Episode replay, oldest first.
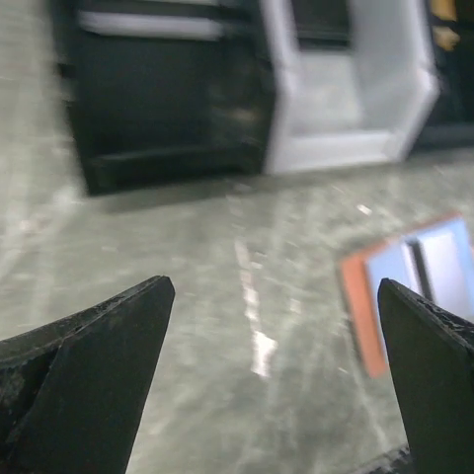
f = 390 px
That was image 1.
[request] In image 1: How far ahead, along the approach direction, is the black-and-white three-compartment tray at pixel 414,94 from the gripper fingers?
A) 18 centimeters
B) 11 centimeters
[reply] A) 18 centimeters
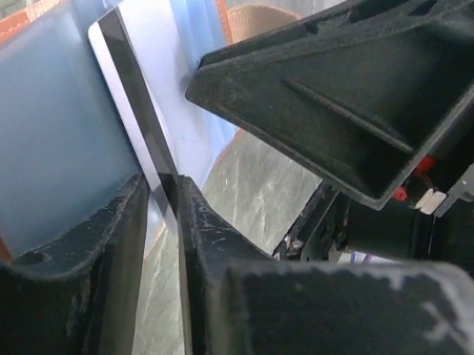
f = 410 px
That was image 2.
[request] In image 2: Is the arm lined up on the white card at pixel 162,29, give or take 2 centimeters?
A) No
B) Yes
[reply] A) No
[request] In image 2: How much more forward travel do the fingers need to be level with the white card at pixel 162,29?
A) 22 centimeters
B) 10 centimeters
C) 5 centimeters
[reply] C) 5 centimeters
